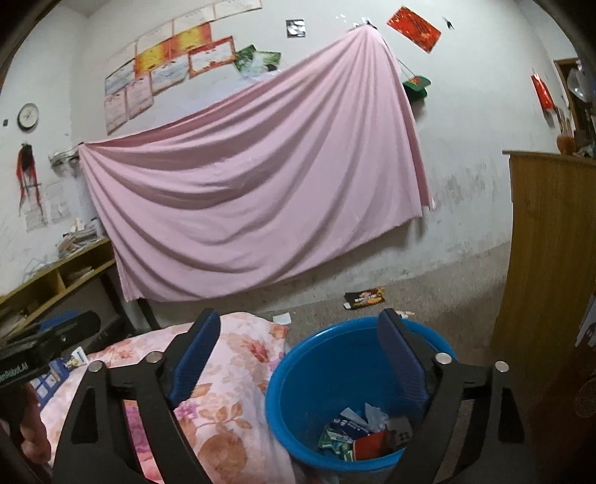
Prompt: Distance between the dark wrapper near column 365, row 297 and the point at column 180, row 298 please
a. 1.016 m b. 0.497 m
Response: a.

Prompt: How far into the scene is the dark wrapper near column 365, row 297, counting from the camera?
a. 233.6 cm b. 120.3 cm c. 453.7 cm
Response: b.

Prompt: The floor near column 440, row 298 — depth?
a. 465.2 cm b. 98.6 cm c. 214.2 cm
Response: b.

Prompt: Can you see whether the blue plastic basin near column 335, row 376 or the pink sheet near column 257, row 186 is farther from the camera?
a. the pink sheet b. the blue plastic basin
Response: a.

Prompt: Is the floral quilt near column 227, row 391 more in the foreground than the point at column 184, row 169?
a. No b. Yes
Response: b.

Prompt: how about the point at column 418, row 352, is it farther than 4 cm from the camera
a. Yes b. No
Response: a.

